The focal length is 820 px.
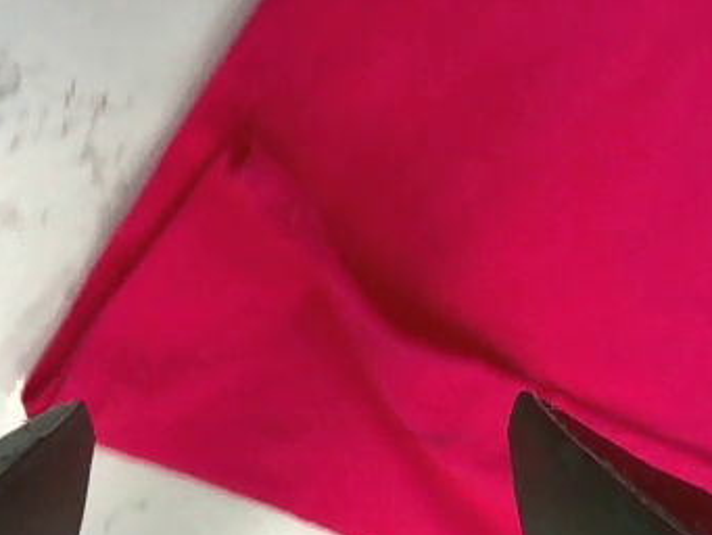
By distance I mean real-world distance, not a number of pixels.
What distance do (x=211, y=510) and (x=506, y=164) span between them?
0.146 metres

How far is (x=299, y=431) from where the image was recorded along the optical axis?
26.1cm

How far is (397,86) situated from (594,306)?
0.365 ft

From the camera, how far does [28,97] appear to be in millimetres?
190

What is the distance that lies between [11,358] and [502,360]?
0.514 ft

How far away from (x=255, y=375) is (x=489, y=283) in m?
0.079

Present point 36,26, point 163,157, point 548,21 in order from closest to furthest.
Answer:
point 36,26
point 163,157
point 548,21

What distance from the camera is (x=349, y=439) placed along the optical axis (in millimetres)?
271

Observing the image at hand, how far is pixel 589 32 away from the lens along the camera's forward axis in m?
0.234

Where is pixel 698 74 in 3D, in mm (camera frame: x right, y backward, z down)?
(102, -253, -57)

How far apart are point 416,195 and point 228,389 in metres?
0.080

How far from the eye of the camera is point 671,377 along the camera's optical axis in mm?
314

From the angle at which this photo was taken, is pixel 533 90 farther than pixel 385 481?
No

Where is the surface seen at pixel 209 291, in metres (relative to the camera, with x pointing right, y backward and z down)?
(-0.041, -0.228, 0.007)

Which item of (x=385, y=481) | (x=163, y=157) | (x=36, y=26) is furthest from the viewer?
(x=385, y=481)

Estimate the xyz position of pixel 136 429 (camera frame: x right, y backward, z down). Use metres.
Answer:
(-0.066, -0.239, 0.049)

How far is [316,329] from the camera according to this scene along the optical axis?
24.7cm

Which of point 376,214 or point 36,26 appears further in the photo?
point 376,214

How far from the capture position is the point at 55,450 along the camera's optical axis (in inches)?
4.79

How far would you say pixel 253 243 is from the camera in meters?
0.226

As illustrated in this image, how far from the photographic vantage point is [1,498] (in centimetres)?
10.0

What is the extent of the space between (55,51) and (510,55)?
0.390 feet

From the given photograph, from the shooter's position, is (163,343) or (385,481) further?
(385,481)
